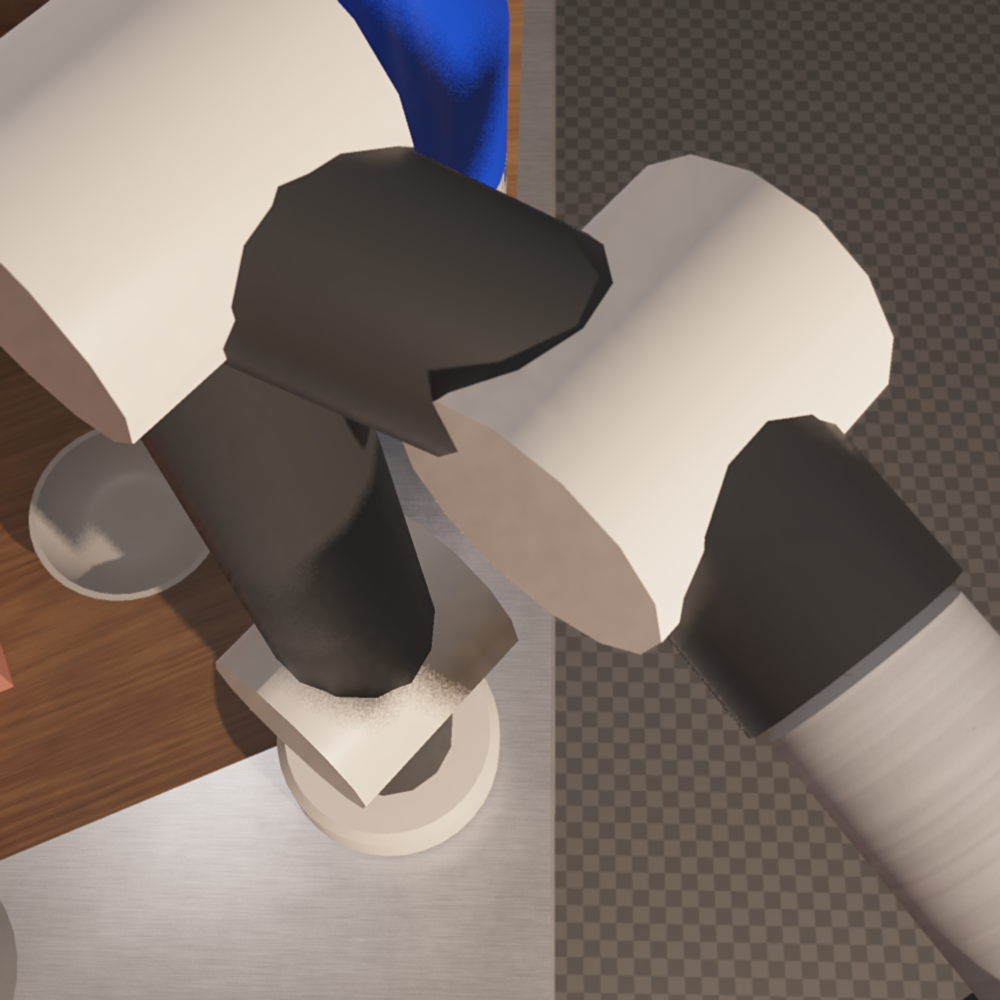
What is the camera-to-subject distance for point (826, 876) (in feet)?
4.418

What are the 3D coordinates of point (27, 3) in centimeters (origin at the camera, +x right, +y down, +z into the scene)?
(-18.8, -19.8, 55.9)

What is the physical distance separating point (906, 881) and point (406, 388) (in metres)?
0.138

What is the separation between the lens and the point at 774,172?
1.672 meters

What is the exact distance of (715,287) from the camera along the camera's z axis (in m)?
0.278

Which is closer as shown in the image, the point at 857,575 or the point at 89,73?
the point at 89,73

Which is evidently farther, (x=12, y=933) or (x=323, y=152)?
(x=12, y=933)

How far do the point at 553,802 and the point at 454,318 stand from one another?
0.401 metres

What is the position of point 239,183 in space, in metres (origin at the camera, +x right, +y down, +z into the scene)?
(-0.048, -0.058, 0.258)

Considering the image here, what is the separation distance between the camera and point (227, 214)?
25.8 cm

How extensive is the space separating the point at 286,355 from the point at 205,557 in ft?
1.284

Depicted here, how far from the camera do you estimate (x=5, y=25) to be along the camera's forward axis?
56.9cm

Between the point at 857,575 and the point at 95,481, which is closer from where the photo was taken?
the point at 857,575

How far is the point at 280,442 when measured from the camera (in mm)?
329

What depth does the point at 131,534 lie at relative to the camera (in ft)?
2.215

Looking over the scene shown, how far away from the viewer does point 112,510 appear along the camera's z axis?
68.0 centimetres

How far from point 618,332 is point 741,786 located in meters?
1.170

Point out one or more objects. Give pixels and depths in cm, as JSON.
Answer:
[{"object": "bowl", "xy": [111, 522], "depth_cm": 67.7}]
